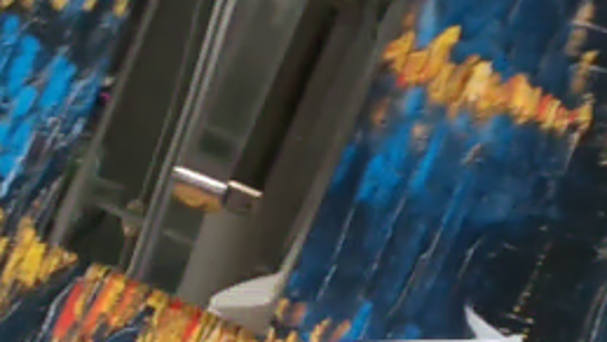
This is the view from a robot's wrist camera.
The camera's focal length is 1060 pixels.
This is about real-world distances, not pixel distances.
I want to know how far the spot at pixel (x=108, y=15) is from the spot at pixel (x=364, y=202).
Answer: Close to 0.130 m.
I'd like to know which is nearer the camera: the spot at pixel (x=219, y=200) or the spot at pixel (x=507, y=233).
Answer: Closer: the spot at pixel (x=219, y=200)
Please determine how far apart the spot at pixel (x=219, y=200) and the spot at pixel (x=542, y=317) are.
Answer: roughly 0.160 m
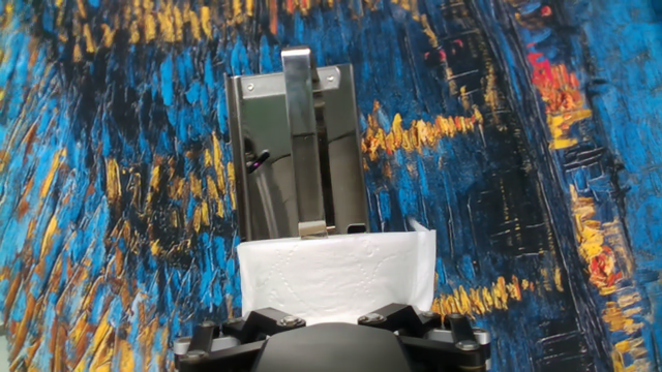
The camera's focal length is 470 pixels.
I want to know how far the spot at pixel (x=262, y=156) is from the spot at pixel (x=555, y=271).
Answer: Close to 0.250 m.
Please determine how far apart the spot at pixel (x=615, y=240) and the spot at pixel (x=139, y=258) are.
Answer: roughly 0.378 m
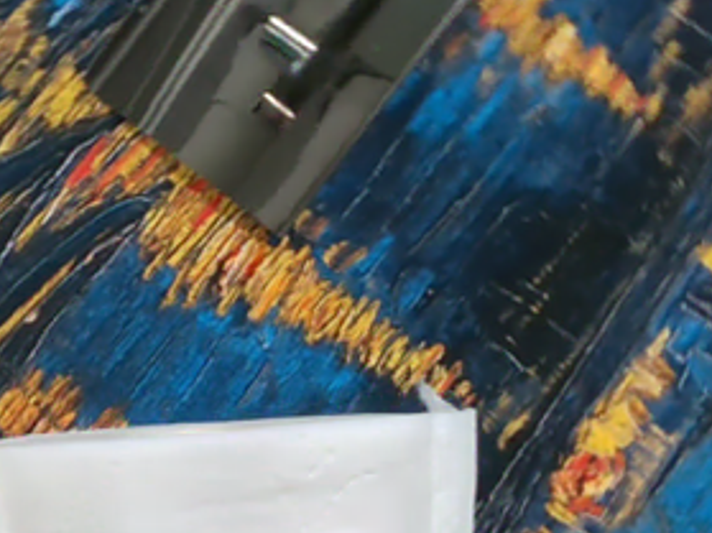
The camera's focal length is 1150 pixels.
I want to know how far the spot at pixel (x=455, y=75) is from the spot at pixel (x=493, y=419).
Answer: Close to 0.140 m.
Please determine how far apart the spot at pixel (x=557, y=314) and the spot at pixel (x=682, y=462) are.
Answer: roughly 0.082 m
